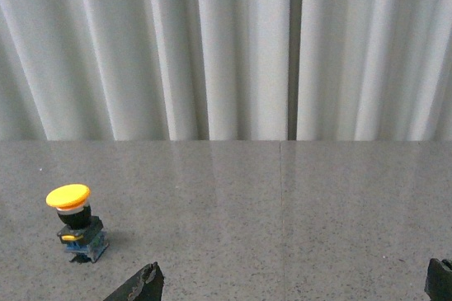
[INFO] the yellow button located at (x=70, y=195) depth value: 32 centimeters
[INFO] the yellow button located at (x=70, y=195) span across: 4 centimeters
